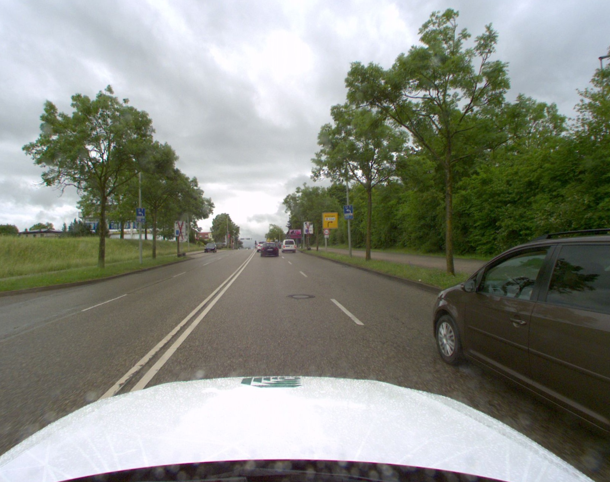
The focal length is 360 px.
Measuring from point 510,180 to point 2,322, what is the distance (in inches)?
951

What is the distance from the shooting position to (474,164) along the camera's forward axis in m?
28.5

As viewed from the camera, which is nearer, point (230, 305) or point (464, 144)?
point (230, 305)

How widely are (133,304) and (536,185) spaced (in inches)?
787

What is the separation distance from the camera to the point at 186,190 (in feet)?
96.0

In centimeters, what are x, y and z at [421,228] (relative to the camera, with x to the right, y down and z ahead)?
(1002, -112, 3323)

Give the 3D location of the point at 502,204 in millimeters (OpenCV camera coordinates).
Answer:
(10613, -1975, 21121)

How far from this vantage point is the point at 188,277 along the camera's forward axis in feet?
52.7

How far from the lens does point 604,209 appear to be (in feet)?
49.6

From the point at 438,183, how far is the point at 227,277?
2036 cm

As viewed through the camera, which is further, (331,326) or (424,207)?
(424,207)

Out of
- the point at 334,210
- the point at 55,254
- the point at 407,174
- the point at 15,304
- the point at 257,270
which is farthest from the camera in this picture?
the point at 334,210

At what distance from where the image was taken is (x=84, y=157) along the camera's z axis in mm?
16556

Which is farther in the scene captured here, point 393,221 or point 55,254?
point 393,221

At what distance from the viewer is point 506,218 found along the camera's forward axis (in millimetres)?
20972

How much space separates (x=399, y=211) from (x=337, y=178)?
60.8 feet

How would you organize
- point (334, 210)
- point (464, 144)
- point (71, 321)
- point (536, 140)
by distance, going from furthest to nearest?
1. point (334, 210)
2. point (536, 140)
3. point (464, 144)
4. point (71, 321)

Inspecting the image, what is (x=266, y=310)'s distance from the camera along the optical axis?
25.9 feet

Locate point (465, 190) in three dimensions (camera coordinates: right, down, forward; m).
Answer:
(9.72, -3.06, 23.54)

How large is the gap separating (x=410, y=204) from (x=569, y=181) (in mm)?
15936

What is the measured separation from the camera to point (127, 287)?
13.1 metres

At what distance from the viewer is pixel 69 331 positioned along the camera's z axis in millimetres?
6289

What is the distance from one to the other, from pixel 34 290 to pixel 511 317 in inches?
588
